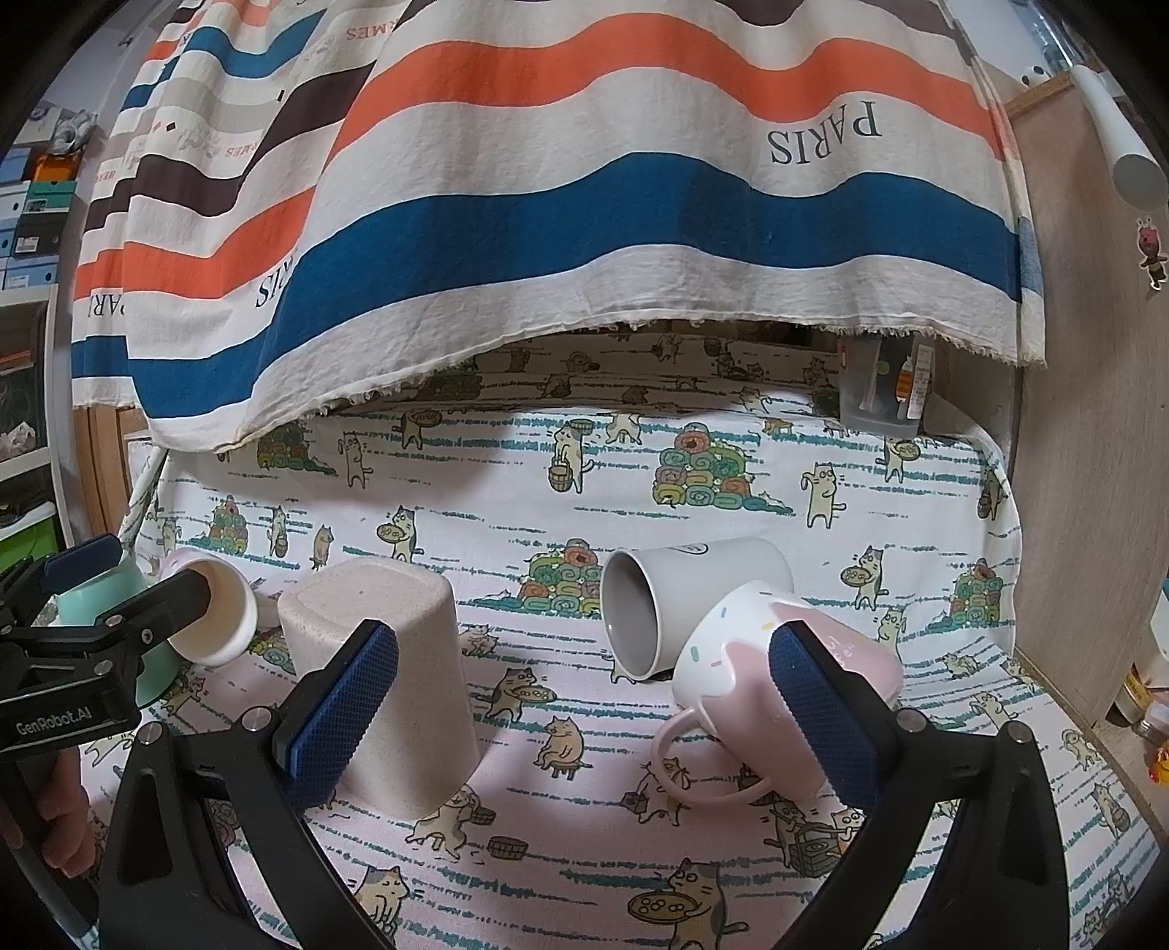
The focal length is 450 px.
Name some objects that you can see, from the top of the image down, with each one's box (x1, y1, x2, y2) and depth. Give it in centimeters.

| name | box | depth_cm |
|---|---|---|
| clear plastic container | [838, 334, 936, 439] | 28.0 |
| white cup | [601, 537, 793, 681] | 28.1 |
| white cylindrical tube | [278, 558, 479, 819] | 15.3 |
| pink mug | [651, 581, 903, 806] | 17.8 |

